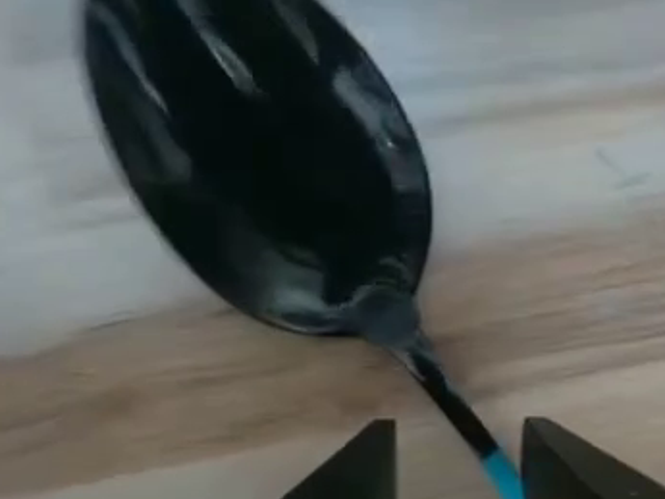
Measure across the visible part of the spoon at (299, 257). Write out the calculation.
Physical size ≈ 3.9 cm
Endpoints: (232, 303), (426, 174)
Size in pixels = sqrt((426 - 232)^2 + (303 - 174)^2) = 233 px
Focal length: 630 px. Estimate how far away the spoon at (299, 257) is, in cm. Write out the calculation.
Depth = focal length * physical size / size in pixels = 630 * 3.9 / 233 = 10.5 cm
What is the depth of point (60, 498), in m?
0.112
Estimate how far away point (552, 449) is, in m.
0.090
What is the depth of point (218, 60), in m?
0.095
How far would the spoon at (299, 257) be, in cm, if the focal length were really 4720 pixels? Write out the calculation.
Depth = focal length * physical size / size in pixels = 4720 * 3.9 / 233 = 79.0 cm
